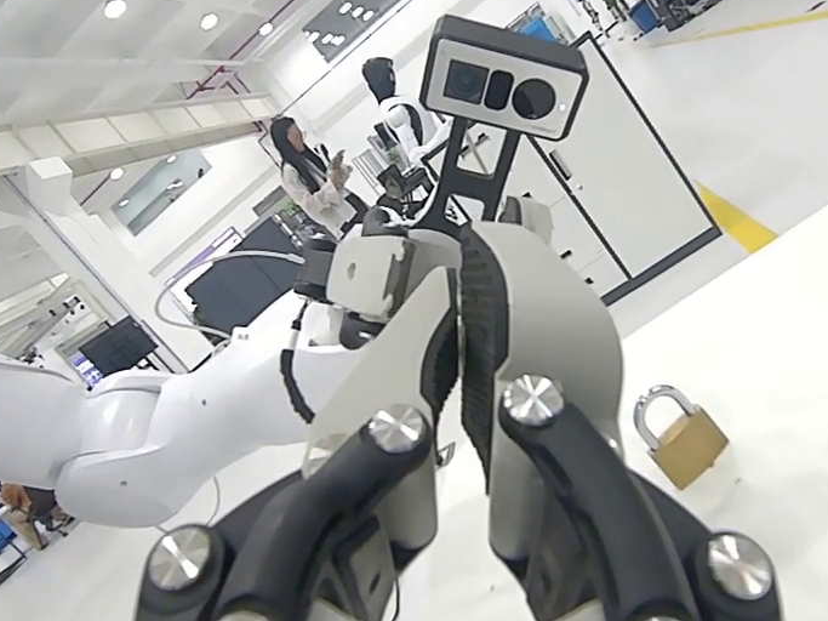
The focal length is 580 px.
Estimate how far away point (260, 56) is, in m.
6.07
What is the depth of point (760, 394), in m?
0.38
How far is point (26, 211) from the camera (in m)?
4.72
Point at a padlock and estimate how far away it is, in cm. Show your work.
Location: (685, 450)
Edge pixels: (650, 452), (702, 409)
Apparent span = sqrt((702 - 650)**2 + (452 - 409)**2) = 67 px
Physical span ~ 4.2 cm
Depth = focal length * physical span / apparent span = 580 * 4.2 / 67 = 36.4 cm
